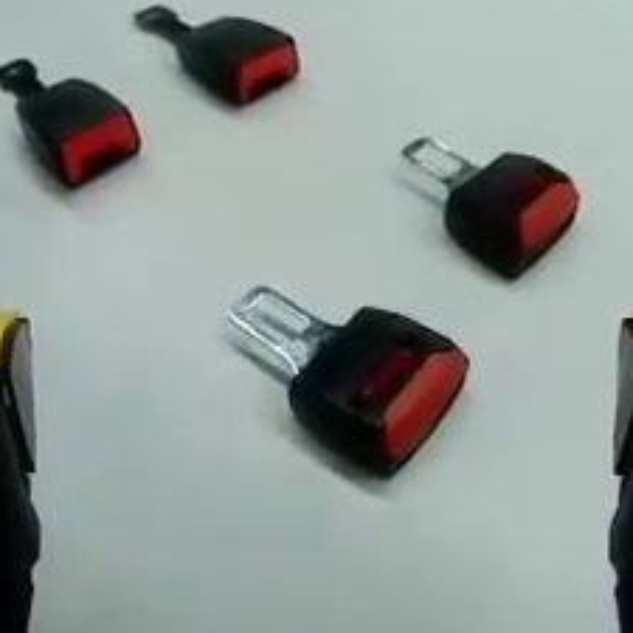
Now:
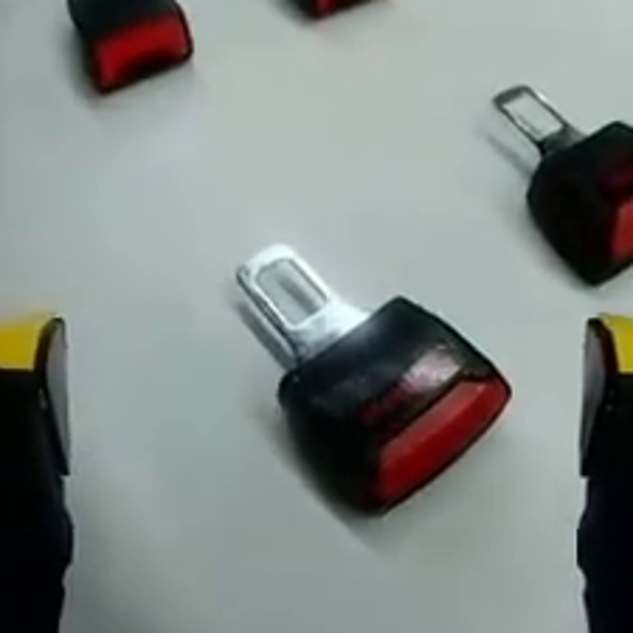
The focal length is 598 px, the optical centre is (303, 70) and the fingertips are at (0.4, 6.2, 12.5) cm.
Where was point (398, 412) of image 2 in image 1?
[389, 385]
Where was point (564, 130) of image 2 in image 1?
[464, 167]
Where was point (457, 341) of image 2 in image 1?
[419, 328]
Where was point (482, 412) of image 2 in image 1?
[453, 376]
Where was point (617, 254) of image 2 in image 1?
[525, 253]
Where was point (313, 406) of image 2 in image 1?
[319, 396]
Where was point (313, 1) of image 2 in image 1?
[236, 92]
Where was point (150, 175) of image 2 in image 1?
[128, 249]
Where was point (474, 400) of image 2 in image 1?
[444, 368]
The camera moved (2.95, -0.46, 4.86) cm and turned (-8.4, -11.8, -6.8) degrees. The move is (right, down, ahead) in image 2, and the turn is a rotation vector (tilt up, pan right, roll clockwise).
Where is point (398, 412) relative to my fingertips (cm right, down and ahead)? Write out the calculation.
In image 1: (389, 385)
Lens distortion: noticeable, but triangulation still works here
Without the rotation = (389, 385) rotated by (8.4, 11.8, 6.8) degrees = (477, 306)
Disparity in y = 306 − 412 = -106 px
Pixels from centre = 306 − 70 = 236 px
Depth = (focal length × move down − pixels from centre × move ahead) ÷ disparity = (598 × (-0.46) − 236 × 4.86) ÷ (-106) = (-275.08 − 1146.96) ÷ (-106) = -1422.04 ÷ (-106) = 13.4 cm
Right of the camera ≈ 2.4 cm
Down from the camera ≈ 8.8 cm
Offset = (right, down, depth) − fingertips = (2.4, 8.8, 13.4) − (0.4, 6.2, 12.5) = (2.0, 2.6, 0.9) cm
Between the fingers? no
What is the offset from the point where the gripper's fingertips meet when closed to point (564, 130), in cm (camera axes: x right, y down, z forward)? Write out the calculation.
In image 1: (464, 167)
Lens distortion: too large to triangulate
Depth ≈ 22.2 cm
Right of the camera ≈ 10.4 cm
Down from the camera ≈ 2.4 cm
Offset = (right, down, depth) − fingertips = (10.4, 2.4, 22.2) − (0.4, 6.2, 12.5) = (10.0, -3.8, 9.7) cm
Between the fingers? no
